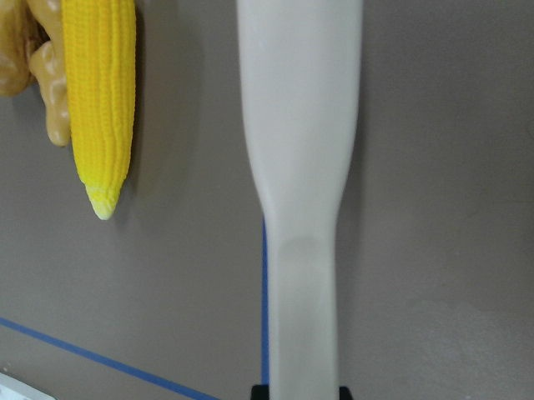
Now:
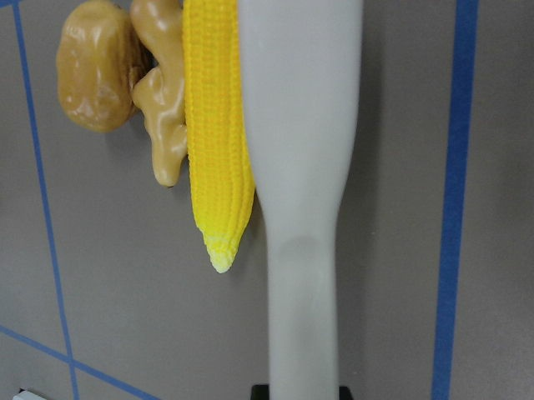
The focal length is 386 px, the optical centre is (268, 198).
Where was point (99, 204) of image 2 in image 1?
[6, 164]
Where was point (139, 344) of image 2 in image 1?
[43, 291]
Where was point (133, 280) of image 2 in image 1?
[36, 233]
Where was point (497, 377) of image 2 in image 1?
hidden
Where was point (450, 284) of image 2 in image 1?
hidden
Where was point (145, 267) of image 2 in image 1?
[47, 220]
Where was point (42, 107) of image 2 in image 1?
out of view
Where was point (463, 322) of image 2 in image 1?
hidden
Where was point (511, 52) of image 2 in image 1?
hidden
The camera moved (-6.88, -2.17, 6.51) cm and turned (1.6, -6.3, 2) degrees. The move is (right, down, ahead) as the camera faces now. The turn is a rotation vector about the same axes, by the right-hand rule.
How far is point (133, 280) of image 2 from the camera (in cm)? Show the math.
In image 1: (36, 233)
Lens distortion: small
Without the rotation = (36, 233) rotated by (-1.6, 6.3, -2) degrees = (91, 249)
Disparity in x = 91 - 133 = -42 px
Pixels from centre = 91 - 268 = -177 px
Depth = (focal length * move right - pixels from centre * move ahead) / disparity = (386 * (-6.88) - (-177) * 6.51) / (-42) = (-2655.68 - (-1152.27)) / (-42) = -1503.41 / (-42) = 35.8 cm
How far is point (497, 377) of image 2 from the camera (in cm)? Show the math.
In image 1: hidden, so can't triangulate
Estimated depth ≈ 21.7 cm
